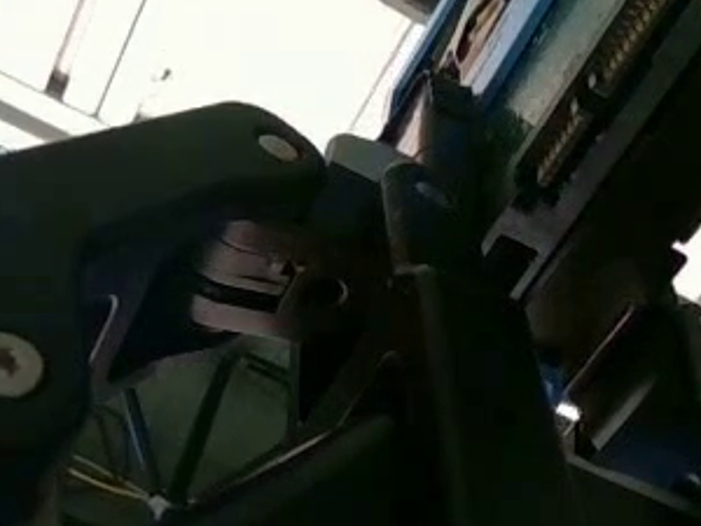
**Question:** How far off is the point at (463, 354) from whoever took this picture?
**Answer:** 9 centimetres

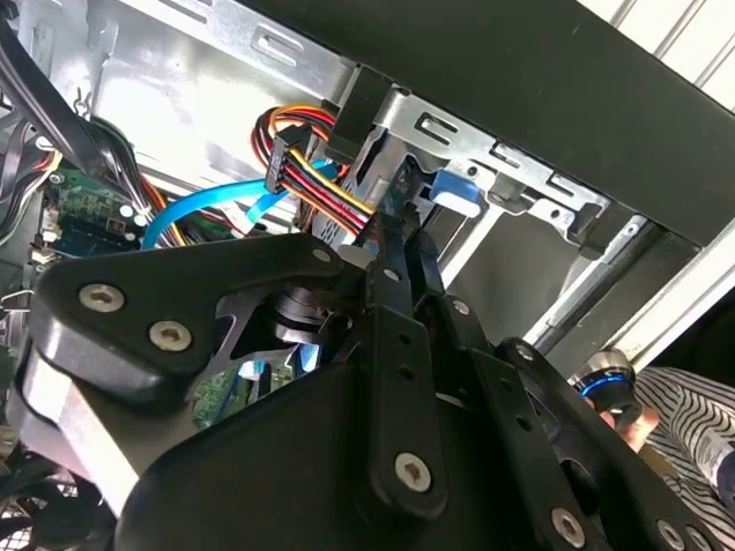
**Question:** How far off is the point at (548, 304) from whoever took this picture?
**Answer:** 18 centimetres

